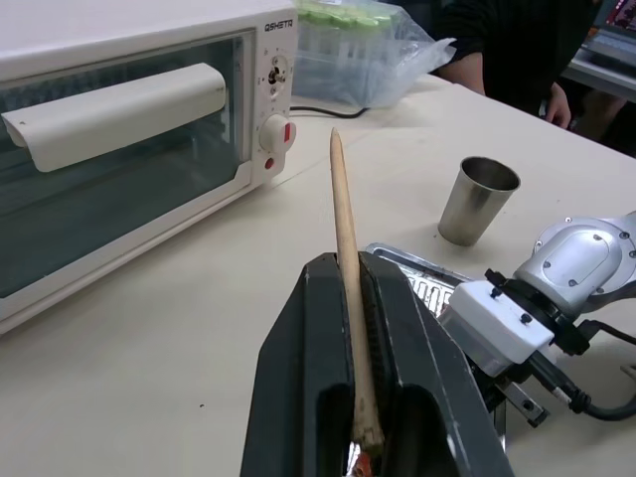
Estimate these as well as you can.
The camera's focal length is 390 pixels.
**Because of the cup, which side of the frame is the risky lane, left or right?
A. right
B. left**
A. right

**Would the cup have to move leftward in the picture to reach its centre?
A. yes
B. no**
A. yes

